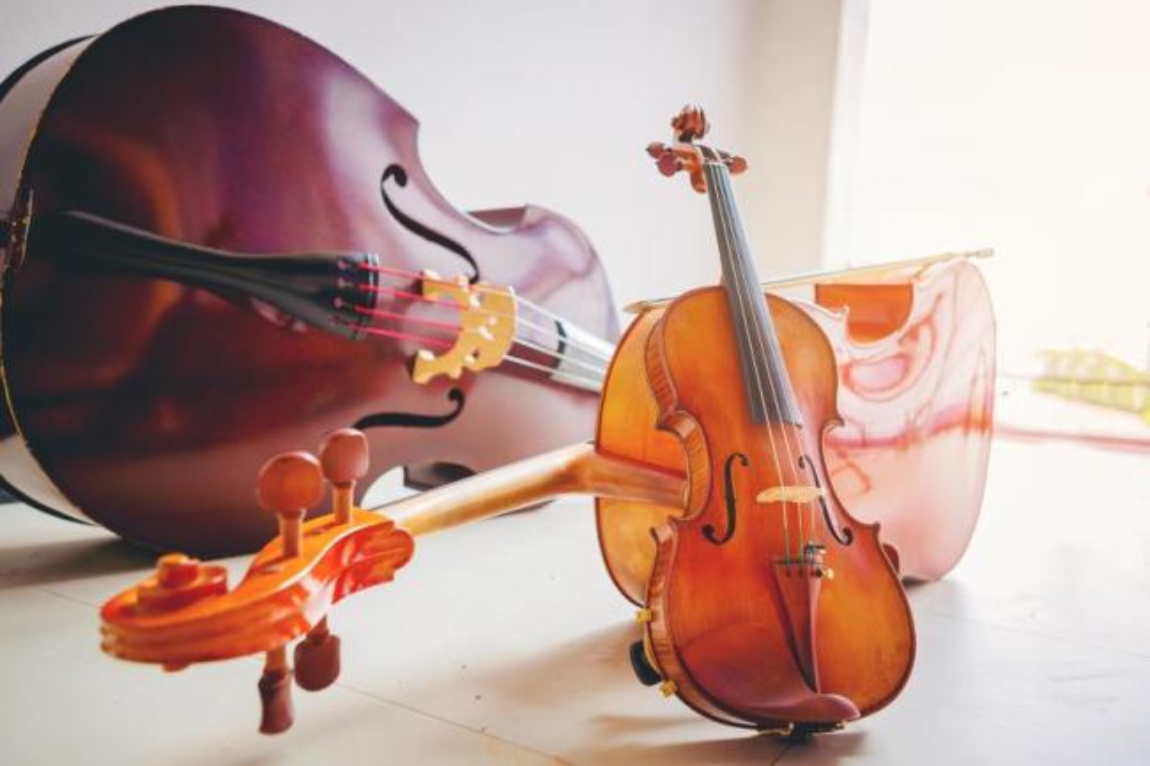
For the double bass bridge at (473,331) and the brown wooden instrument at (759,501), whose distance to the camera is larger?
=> the double bass bridge
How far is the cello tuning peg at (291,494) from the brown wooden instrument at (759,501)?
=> about 15.3 inches
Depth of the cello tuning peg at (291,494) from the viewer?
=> about 21.7 inches
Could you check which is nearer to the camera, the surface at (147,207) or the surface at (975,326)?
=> the surface at (147,207)
